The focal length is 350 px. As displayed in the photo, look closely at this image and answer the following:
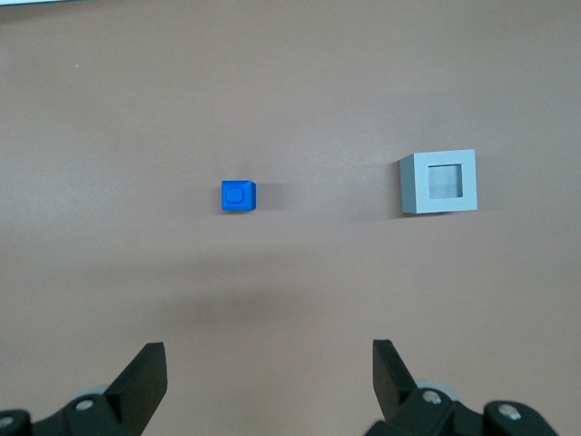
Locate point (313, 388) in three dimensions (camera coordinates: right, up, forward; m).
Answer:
(0.034, -0.301, 0.617)

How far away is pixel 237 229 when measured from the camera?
609mm

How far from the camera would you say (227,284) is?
2.011 feet

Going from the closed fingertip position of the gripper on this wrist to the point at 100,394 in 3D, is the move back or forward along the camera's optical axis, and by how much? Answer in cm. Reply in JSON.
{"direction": "back", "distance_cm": 4.9}

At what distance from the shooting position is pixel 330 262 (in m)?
0.606

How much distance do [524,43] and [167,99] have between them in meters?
0.609

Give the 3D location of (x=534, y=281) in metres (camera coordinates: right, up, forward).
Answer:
(0.413, -0.108, 0.597)

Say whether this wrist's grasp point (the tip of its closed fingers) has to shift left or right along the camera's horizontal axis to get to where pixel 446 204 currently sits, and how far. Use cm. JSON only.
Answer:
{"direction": "right", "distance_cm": 23.5}

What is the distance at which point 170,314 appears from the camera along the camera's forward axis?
618mm

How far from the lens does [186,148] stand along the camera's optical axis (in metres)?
0.604

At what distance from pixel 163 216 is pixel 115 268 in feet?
0.419

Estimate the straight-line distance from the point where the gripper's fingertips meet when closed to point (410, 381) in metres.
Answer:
0.066

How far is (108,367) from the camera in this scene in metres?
0.627

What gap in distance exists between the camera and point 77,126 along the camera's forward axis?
1.989 ft

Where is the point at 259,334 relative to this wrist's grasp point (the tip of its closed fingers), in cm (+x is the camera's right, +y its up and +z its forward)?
(-5.3, -15.1, 46.0)

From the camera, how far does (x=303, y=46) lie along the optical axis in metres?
0.589

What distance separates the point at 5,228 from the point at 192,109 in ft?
1.308

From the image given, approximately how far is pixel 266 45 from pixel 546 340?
0.700m

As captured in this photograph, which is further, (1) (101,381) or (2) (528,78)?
(1) (101,381)

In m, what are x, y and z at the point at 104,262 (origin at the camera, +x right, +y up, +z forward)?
(-0.337, -0.077, 0.617)

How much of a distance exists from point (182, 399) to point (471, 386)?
1.682 ft

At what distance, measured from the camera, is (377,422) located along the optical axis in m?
0.089

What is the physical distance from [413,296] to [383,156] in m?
0.247
